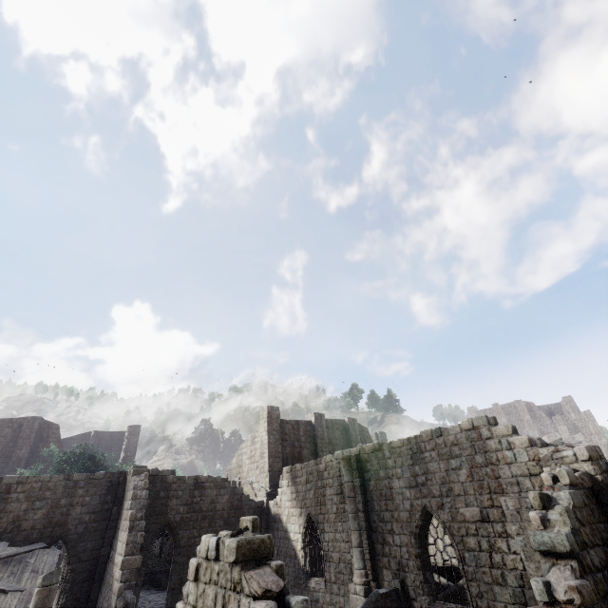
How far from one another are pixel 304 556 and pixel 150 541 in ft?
29.3

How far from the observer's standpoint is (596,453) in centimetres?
923

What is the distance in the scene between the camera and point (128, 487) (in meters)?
16.7

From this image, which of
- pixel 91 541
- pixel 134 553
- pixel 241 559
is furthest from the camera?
pixel 91 541

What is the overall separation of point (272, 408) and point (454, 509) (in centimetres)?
1673

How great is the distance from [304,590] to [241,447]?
12.8 metres

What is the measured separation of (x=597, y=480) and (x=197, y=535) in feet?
67.3

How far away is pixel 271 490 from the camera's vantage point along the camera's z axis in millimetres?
22422

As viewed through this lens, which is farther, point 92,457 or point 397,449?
point 92,457

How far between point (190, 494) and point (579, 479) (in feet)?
66.7

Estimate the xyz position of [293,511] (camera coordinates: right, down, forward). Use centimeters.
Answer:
(-70, 1325, 1941)

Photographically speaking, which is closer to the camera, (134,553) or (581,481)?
(581,481)

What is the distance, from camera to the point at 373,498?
583 inches

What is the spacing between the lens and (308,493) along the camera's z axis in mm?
18625

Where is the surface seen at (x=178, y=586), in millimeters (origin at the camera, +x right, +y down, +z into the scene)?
(-7194, 16153, 17375)

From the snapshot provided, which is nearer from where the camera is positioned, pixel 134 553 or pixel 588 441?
pixel 134 553

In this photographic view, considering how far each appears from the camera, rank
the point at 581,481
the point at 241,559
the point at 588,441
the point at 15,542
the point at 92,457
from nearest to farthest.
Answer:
the point at 241,559 → the point at 581,481 → the point at 15,542 → the point at 92,457 → the point at 588,441

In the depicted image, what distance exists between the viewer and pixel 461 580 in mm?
17672

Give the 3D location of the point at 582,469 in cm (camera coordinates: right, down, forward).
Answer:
(819, 487, 893)

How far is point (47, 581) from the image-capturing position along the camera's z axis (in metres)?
8.52

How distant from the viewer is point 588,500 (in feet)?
26.9

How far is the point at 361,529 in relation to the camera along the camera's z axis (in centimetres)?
1449

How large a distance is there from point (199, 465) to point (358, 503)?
7530 centimetres
